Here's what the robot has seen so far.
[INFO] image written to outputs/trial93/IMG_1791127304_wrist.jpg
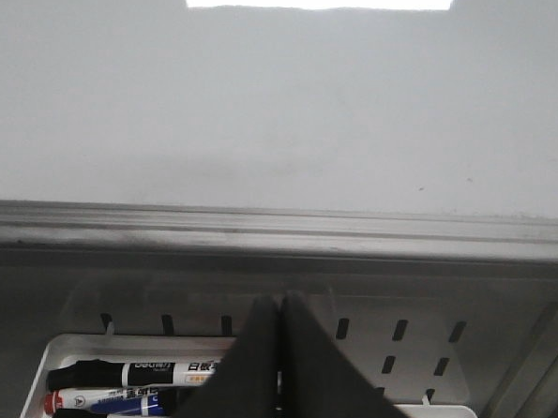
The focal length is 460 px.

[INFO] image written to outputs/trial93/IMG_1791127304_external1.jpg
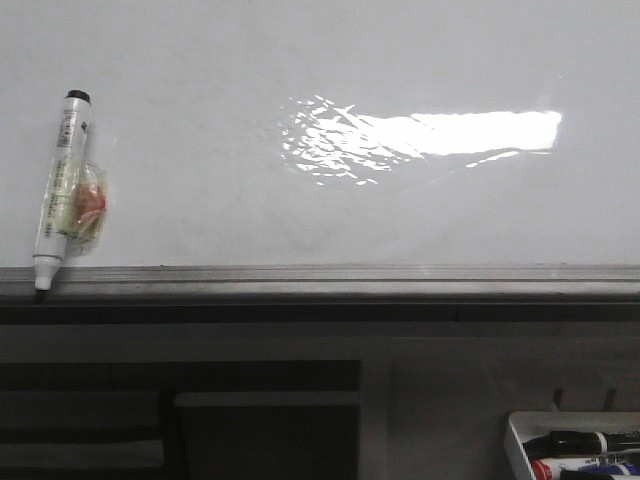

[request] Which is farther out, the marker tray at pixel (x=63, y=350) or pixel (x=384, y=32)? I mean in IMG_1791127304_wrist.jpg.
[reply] the marker tray at pixel (x=63, y=350)
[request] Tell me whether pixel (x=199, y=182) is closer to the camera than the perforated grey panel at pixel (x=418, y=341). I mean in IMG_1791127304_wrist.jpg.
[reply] yes
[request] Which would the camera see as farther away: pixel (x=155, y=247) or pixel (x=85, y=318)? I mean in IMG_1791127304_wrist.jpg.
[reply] pixel (x=85, y=318)
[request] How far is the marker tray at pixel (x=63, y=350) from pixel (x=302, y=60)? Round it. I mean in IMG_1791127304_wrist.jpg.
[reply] ~25 centimetres
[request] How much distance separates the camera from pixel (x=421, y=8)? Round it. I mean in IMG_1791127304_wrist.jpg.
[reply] ~21 centimetres
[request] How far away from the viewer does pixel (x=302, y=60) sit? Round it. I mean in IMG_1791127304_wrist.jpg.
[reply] ~21 centimetres
